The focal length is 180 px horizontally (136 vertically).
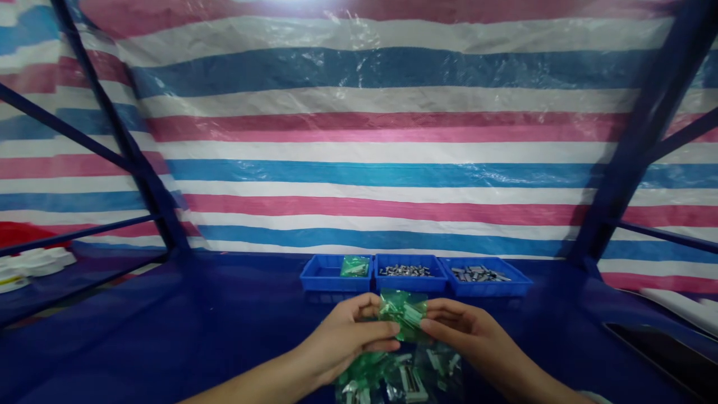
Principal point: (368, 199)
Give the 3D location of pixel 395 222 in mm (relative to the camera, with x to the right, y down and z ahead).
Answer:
(76, 85, 509)

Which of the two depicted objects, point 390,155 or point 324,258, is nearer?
point 390,155

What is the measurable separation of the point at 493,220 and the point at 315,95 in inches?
22.14

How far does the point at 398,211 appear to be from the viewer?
1.613 ft

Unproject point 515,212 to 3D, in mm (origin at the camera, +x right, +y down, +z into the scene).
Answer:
(365, 42, 448)

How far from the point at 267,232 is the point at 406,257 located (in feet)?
1.380

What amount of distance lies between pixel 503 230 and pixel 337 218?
0.456 meters

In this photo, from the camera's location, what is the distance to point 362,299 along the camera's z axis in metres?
0.248

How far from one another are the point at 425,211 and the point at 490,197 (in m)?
0.159

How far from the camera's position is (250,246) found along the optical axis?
577mm

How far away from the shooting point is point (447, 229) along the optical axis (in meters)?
0.498

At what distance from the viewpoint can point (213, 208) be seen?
540mm

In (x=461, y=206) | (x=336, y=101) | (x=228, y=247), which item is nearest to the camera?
(x=336, y=101)

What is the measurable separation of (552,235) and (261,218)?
81.9 cm

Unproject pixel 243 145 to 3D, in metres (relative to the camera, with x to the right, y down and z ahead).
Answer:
(-0.317, -0.183, 0.453)

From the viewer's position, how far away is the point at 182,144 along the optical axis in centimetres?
46.9

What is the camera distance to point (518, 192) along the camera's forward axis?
433mm

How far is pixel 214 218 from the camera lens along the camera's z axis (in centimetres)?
55.7

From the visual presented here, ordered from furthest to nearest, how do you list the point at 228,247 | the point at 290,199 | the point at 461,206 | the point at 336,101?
the point at 228,247 > the point at 290,199 > the point at 461,206 > the point at 336,101

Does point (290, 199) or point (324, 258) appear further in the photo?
point (290, 199)

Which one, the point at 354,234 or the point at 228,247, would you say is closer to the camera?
the point at 354,234

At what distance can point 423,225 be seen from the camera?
0.501 meters

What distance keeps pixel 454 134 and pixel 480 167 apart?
12.2 cm
